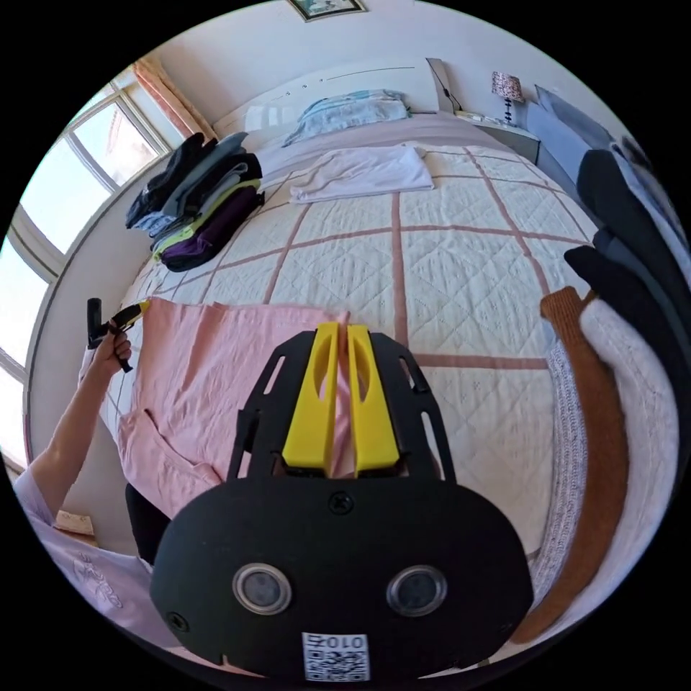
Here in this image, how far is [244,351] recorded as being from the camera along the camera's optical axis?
238mm

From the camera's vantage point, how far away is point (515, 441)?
0.124 m

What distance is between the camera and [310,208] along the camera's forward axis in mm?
336

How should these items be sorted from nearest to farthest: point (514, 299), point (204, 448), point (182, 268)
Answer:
1. point (514, 299)
2. point (204, 448)
3. point (182, 268)

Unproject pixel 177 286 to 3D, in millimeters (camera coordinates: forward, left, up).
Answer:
(406, 442, 175)

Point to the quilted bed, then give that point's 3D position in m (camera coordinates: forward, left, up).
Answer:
(461,281), at (0.191, -0.126, 0.078)

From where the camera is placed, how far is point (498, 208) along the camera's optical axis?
0.213 metres

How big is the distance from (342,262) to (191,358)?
10.35 inches

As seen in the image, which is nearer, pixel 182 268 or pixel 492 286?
pixel 492 286

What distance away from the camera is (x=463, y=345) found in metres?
0.168

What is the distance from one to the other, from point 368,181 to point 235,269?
311mm

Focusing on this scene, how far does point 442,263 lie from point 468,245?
0.052 metres

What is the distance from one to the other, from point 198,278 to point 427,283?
46.7 cm

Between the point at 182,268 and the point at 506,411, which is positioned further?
the point at 182,268

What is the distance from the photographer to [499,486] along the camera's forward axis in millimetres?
113

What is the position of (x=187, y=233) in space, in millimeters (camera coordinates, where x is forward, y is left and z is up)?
(352, 387, 291)

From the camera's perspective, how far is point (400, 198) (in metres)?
0.273

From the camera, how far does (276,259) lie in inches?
11.58
